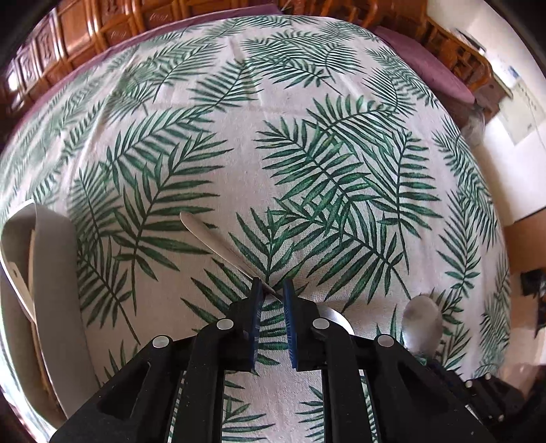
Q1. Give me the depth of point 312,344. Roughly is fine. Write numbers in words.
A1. Seven centimetres.

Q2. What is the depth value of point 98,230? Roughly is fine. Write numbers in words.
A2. Thirteen centimetres.

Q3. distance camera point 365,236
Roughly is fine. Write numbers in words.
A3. Fourteen centimetres.

